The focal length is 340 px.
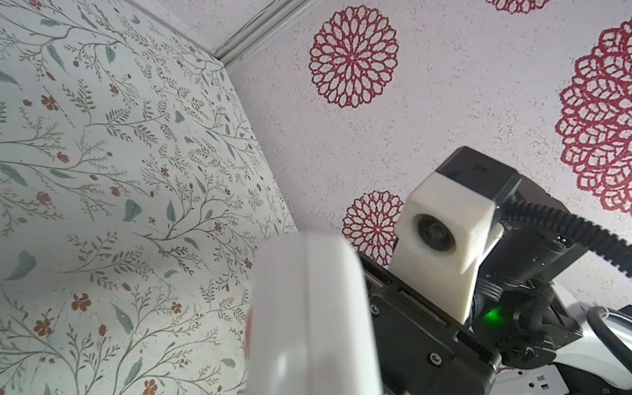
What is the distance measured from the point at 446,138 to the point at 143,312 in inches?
26.14

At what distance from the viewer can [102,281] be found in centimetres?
31.8

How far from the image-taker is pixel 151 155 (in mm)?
467

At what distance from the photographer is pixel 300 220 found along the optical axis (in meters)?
0.876

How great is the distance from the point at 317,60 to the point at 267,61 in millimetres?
131

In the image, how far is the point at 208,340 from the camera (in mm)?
398

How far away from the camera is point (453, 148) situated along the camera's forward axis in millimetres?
759

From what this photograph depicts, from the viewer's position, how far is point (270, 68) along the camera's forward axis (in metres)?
0.895

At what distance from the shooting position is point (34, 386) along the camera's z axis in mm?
233

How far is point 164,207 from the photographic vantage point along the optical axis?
442 mm

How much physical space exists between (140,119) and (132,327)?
0.908 feet

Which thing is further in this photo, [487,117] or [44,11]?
[487,117]

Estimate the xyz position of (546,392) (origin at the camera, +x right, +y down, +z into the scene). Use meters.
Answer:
(0.288, 0.229, 0.409)

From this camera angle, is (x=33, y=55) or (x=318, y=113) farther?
(x=318, y=113)

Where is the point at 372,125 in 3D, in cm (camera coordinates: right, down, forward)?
(12.8, -15.4, 81.7)

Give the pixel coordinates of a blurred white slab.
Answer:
(310, 381)

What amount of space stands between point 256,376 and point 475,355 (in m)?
0.145

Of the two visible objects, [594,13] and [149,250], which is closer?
[149,250]
